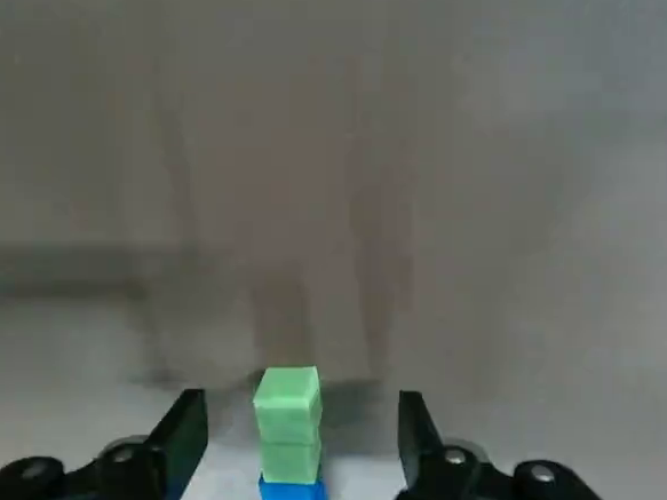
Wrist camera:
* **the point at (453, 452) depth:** 100 mm
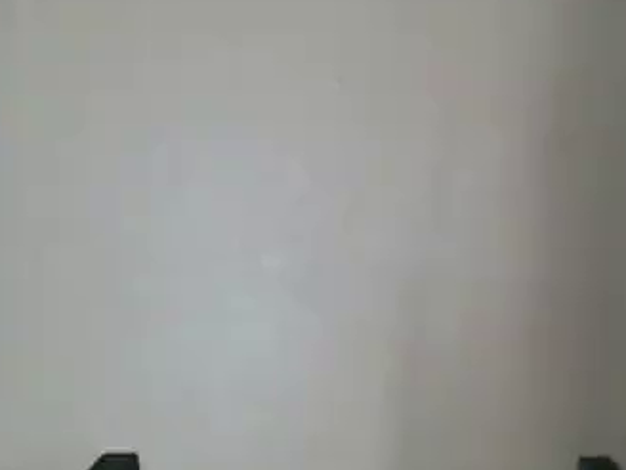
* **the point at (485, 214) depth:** 581 mm
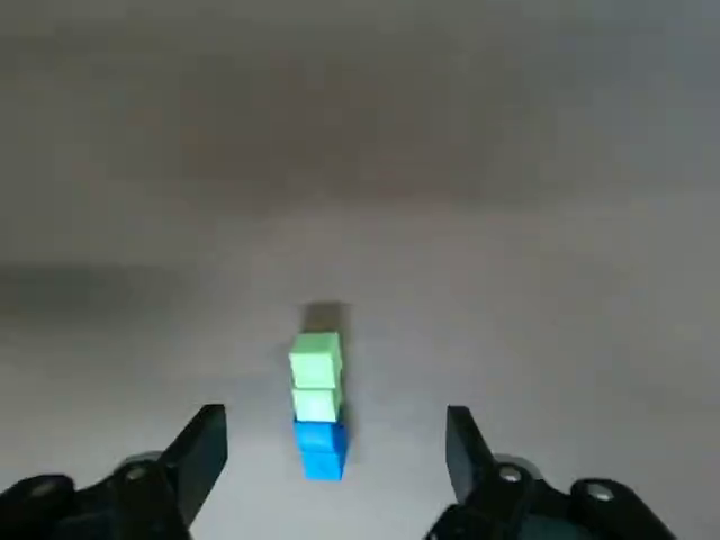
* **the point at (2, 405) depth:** 273 mm
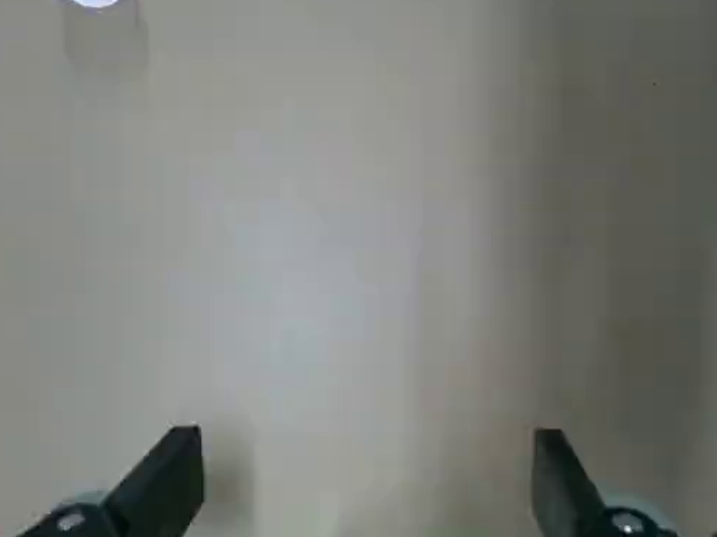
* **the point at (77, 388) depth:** 734 mm
